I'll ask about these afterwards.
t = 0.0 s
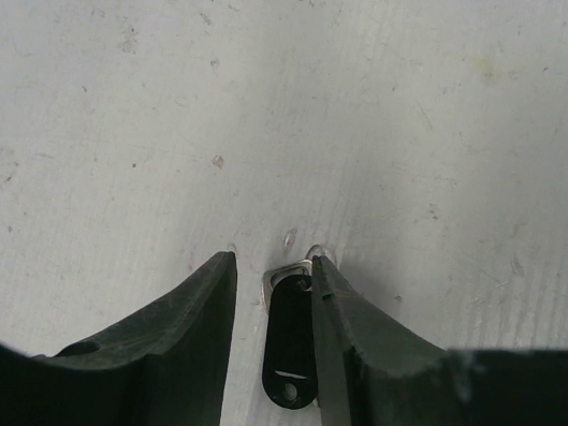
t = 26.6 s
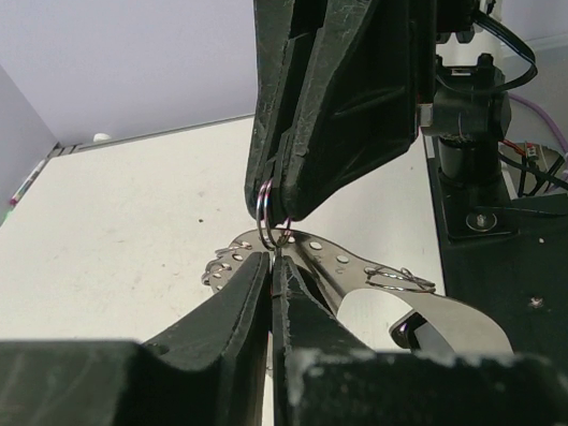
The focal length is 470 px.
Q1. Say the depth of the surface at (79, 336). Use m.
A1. 0.554 metres

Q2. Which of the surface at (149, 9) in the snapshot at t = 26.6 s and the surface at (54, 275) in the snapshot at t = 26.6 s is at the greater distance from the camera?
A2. the surface at (149, 9) in the snapshot at t = 26.6 s

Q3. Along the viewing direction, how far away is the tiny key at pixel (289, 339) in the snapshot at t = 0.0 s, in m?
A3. 0.171 metres

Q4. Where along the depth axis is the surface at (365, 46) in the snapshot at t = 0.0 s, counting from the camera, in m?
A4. 0.183 metres

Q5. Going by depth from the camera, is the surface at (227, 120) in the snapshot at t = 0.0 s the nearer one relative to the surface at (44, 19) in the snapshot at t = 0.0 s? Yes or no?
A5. yes

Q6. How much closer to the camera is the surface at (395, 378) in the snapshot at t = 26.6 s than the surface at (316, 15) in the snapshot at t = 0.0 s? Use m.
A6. 0.158 metres

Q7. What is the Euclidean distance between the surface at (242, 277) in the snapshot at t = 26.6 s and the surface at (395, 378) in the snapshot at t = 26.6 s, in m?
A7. 0.089 metres

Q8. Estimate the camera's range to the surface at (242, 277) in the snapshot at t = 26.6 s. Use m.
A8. 0.119 metres

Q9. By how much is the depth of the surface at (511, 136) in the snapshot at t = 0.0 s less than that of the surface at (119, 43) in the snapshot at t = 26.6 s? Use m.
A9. 0.650 metres

